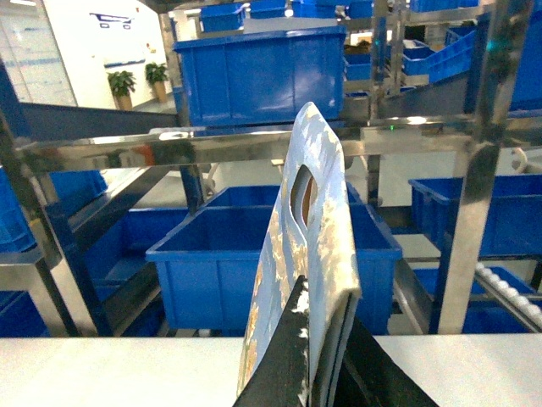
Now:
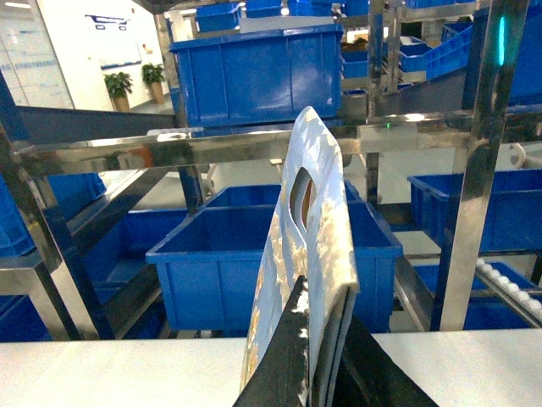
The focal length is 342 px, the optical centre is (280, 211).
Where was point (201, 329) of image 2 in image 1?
[200, 328]
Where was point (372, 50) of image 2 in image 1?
[375, 53]
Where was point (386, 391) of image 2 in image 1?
on the gripper
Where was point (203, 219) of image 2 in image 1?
[204, 218]
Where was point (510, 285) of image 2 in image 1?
[509, 289]
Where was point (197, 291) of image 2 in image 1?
[197, 290]
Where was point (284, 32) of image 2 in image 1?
[288, 33]
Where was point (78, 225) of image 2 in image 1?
[79, 223]
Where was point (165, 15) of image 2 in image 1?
[169, 15]
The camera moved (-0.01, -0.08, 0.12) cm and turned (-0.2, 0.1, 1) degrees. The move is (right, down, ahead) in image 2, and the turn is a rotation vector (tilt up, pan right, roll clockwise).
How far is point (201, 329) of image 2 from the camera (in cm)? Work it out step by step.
In image 1: (200, 328)
Lens distortion: small
Without the rotation = (200, 328) rotated by (0.2, -0.1, -1) degrees = (202, 328)
Parallax in x = 202 - 201 = 1 px, too small to triangulate
Depth by eye: about 67.2 cm
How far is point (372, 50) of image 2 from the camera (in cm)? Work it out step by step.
In image 1: (375, 53)
Lens distortion: small
Without the rotation = (375, 53) rotated by (0.2, -0.1, -1) degrees = (372, 50)
Parallax in x = 372 - 372 = 0 px, too small to triangulate
Depth by eye: about 96.8 cm
